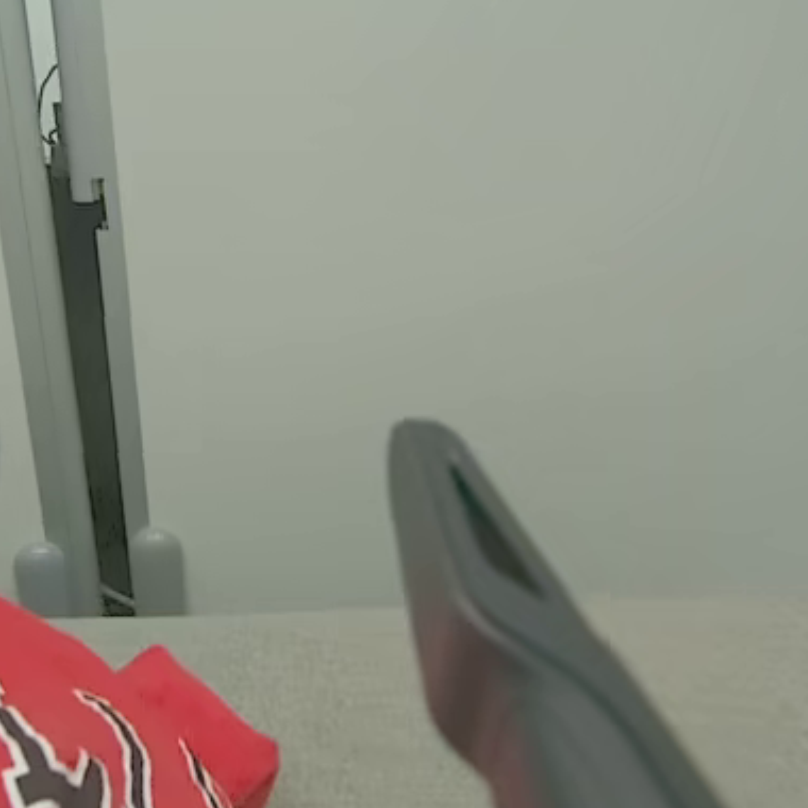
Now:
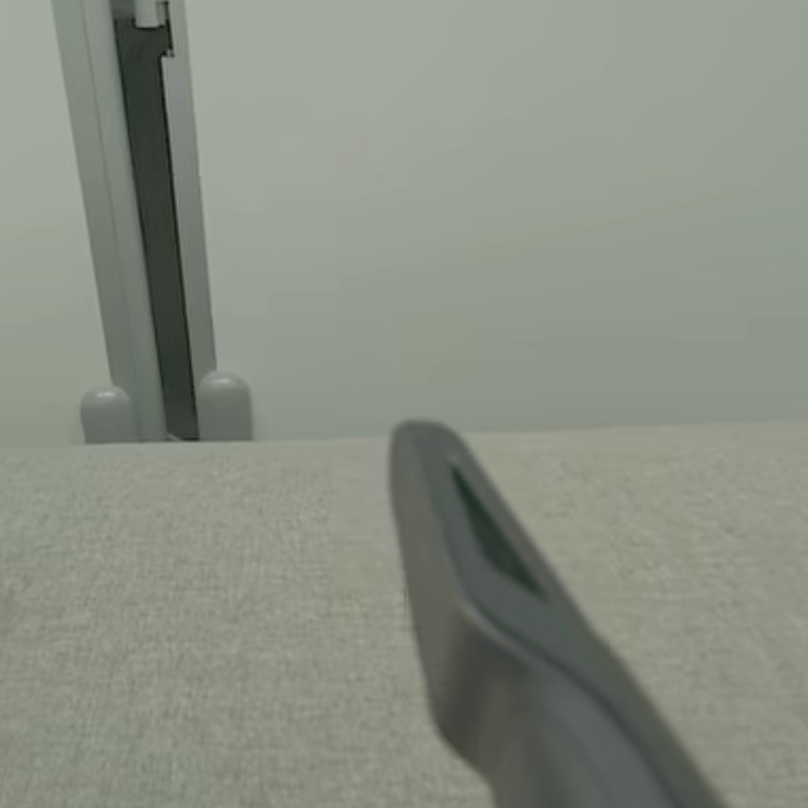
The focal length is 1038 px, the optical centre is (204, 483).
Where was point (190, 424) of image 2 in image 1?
[124, 582]
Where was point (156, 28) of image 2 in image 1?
[91, 203]
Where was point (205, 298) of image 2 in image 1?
[137, 451]
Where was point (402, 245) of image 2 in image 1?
[325, 402]
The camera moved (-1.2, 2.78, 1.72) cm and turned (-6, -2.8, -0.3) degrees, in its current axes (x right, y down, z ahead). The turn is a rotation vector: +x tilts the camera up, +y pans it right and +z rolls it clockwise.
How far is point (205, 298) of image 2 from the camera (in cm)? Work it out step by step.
In image 1: (137, 451)
Lens distortion: small
Corrected for the turn = (137, 451) rotated by (6, 2.8, 0.3) degrees = (188, 341)
Parallax in y = 341 - 298 = 43 px
Pixels from centre = 341 - 483 = -142 px
Depth = (focal length * move down - pixels from centre * move ahead) / parallax = (1038 * 2.78 - (-142) * 1.72) / 43 = (2885.64 - (-244.24)) / 43 = 3129.88 / 43 = 72.8 cm
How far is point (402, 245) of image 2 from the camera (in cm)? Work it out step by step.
In image 1: (325, 402)
Lens distortion: small
Corrected for the turn = (325, 402) rotated by (6, 2.8, 0.3) degrees = (380, 291)
Parallax in y = 291 - 245 = 46 px
Pixels from centre = 291 - 483 = -192 px
Depth = (focal length * move down - pixels from centre * move ahead) / parallax = (1038 * 2.78 - (-192) * 1.72) / 46 = (2885.64 - (-330.24)) / 46 = 3215.88 / 46 = 69.9 cm
